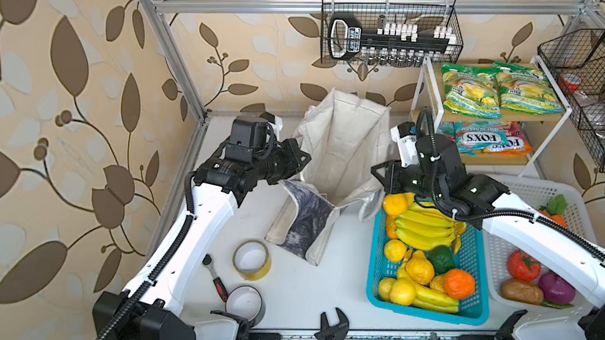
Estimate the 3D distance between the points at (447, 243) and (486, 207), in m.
0.388
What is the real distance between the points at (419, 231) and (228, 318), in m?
0.501
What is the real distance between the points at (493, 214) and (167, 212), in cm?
93.2
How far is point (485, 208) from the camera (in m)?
0.529
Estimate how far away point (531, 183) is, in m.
0.934
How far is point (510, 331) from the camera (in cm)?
65.0
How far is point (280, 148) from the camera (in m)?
0.691
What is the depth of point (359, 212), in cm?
72.8
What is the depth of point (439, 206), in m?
0.584
